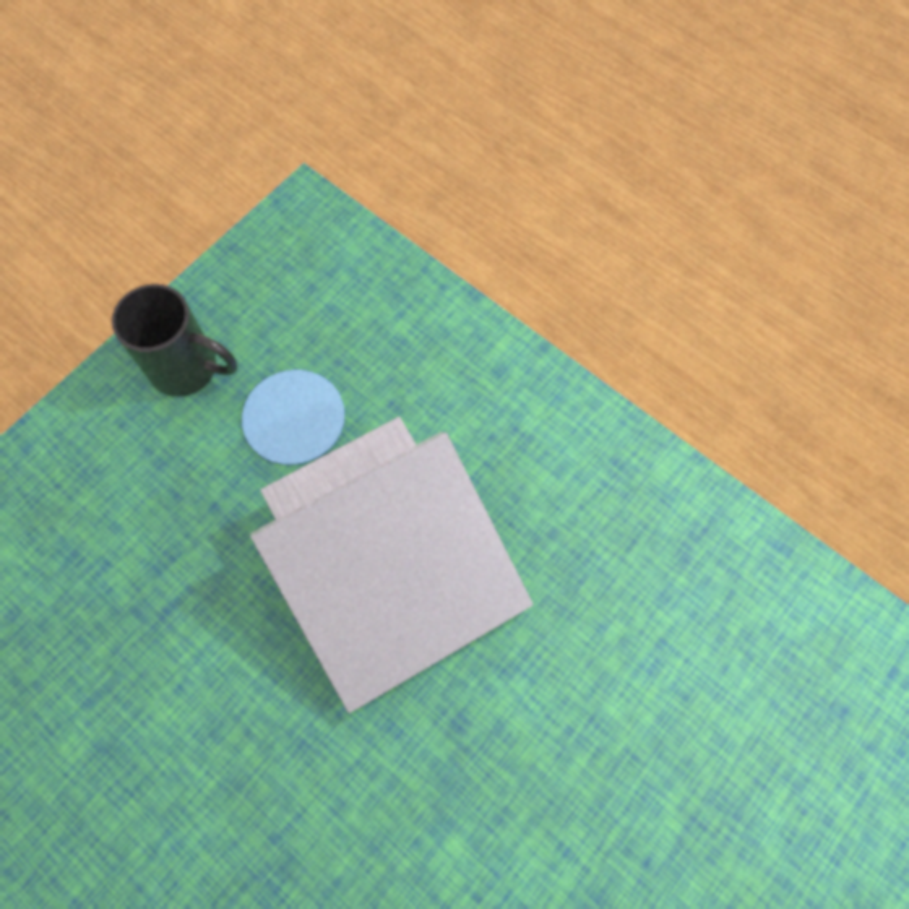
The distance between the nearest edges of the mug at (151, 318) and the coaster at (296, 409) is 0.027 m.
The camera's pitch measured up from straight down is 21°.
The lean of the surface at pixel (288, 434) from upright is 90°.
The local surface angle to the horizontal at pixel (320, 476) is 0°.
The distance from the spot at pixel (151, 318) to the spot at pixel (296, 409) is 0.154 m.
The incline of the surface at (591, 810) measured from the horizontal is 0°.
